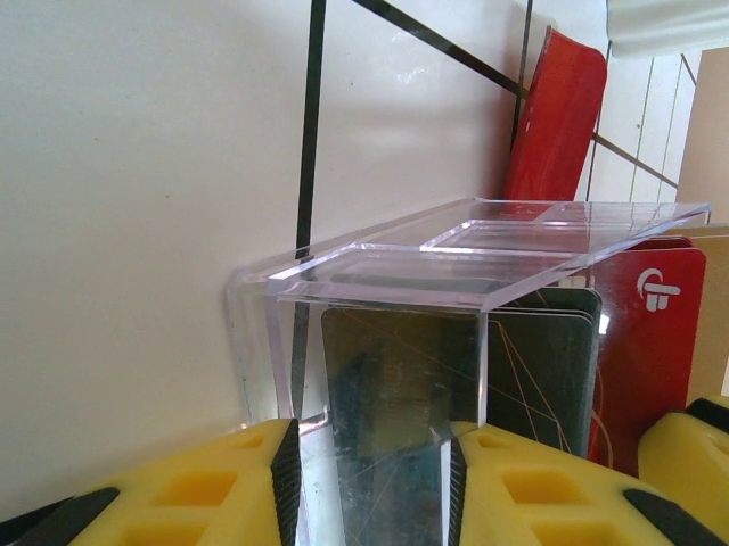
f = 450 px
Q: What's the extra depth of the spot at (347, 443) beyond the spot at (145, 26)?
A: My estimate is 3.5 centimeters.
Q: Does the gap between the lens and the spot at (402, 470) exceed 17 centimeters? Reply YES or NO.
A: NO.
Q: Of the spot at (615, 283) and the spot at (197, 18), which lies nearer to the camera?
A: The spot at (197, 18) is nearer the lens.
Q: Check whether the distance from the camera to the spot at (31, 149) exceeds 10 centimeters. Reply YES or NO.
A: NO.
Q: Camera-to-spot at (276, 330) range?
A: It's 9.8 centimeters away.
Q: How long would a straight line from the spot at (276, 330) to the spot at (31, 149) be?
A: Around 5.4 centimeters, point to point.
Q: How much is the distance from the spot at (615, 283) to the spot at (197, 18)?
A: It's about 10.1 centimeters.
